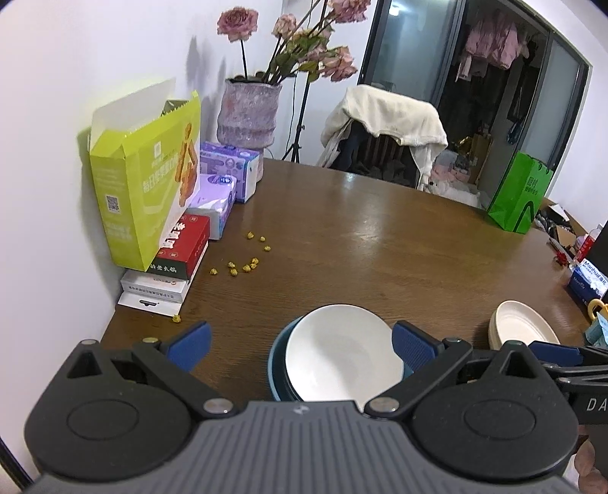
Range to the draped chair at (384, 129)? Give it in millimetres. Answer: 1408 mm
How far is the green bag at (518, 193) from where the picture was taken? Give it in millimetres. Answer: 745 mm
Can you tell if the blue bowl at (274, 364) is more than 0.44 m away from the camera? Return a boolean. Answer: false
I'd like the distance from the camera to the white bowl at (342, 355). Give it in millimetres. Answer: 284 mm
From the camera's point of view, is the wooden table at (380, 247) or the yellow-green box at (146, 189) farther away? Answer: the wooden table
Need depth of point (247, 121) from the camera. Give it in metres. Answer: 0.549 m
